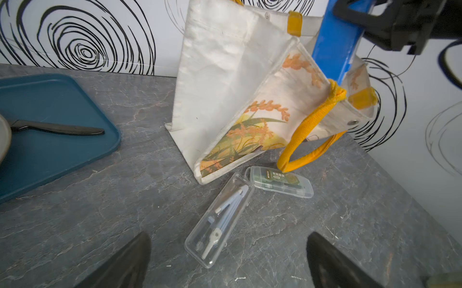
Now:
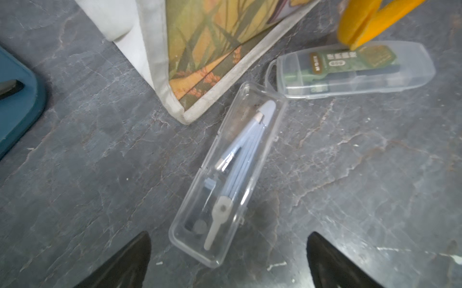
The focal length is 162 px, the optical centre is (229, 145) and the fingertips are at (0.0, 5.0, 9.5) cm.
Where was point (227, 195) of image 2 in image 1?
[219, 228]
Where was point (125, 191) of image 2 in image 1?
[155, 214]
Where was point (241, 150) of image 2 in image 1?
[230, 205]
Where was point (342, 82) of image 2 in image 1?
[278, 186]
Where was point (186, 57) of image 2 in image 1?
[215, 154]
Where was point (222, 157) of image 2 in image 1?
[220, 206]
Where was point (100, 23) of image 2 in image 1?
[174, 122]
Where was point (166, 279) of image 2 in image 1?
[171, 277]
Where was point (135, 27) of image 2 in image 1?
[186, 129]
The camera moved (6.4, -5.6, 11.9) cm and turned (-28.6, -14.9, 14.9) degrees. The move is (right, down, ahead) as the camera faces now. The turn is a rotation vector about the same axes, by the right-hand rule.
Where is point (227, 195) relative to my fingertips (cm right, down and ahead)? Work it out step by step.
Same point in image 1: (219, 228)
Lens distortion: small, but non-square pixels can throw off triangulation
Estimated depth ≈ 12.9 cm
Right of the camera ≈ -0.2 cm
Down from the camera ≈ 3.8 cm
Offset = (right, down, depth) − fingertips = (-0.2, 3.8, 12.9) − (0.0, 5.0, 9.5) = (-0.2, -1.2, 3.4) cm
Between the fingers? no
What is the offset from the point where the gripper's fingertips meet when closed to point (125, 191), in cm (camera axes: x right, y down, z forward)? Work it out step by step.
Same point in image 1: (155, 214)
Lens distortion: small
With the camera's turn undone = (155, 214) rotated by (28.6, 14.9, -14.9) degrees = (213, 137)
Disparity in x = 213 − 125 = 88 px
Pixels from centre = 213 − 229 = -16 px
Depth = (focal length × move right − pixels from centre × move ahead) / disparity = (162 × 6.4 − (-16) × 11.9) / 88 = (1036.8 − (-190.4)) / 88 = 1227.2 / 88 = 13.9 cm
Right of the camera ≈ -8.9 cm
Down from the camera ≈ 3.7 cm
Offset = (right, down, depth) − fingertips = (-8.9, 3.7, 13.9) − (0.0, 5.0, 9.5) = (-8.9, -1.3, 4.4) cm
Between the fingers? no
